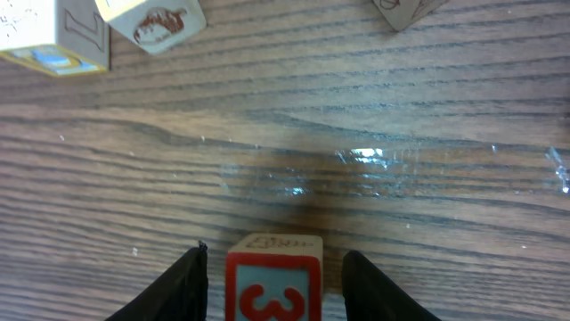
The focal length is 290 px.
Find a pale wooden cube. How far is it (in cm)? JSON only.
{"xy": [157, 22], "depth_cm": 11.4}
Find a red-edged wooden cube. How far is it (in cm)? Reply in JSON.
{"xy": [273, 263], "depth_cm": 7.9}
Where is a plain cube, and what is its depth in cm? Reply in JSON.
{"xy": [406, 17], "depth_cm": 10.8}
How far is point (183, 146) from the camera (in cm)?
12.7
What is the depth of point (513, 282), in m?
0.105
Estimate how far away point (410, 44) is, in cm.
11.6
